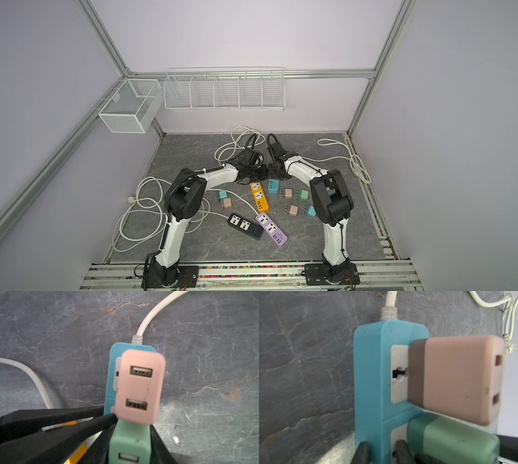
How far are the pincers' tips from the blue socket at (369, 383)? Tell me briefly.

Measured from the fingertips, the blue socket at (369, 383) is 43 millimetres away.

